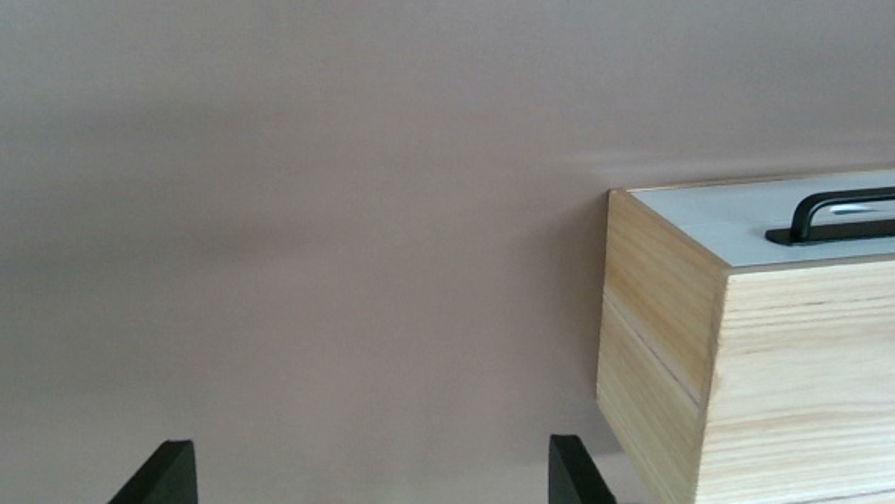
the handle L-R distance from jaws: right by 30 cm
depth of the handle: 44 cm
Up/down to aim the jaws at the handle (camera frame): up
